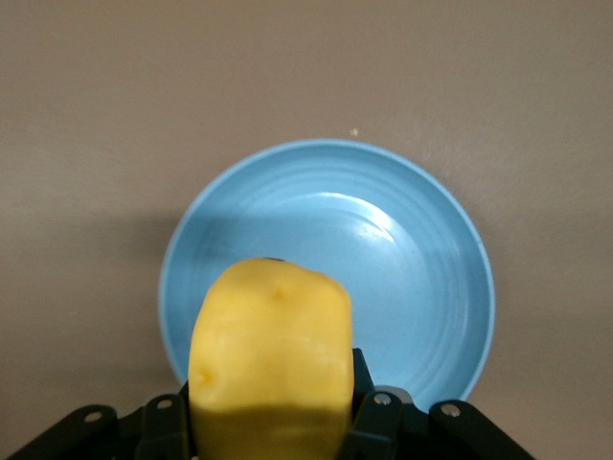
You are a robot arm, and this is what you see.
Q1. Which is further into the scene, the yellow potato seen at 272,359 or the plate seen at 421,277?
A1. The plate

